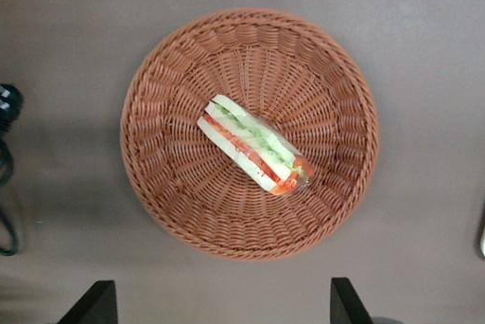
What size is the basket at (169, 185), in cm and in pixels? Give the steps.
Actual size ≈ 29.1 cm
Edge pixels: (120, 135), (377, 135)
Size in pixels = 377 - 120 = 257 px
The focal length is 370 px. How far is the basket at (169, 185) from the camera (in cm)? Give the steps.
Distance = focal length × actual size / size in pixels = 370 × 29.1 / 257 = 41.9 cm
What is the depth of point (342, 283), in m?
0.140
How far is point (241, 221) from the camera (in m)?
0.486
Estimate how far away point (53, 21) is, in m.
0.424
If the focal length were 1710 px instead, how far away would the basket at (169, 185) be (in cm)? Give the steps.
Distance = focal length × actual size / size in pixels = 1710 × 29.1 / 257 = 193.6 cm
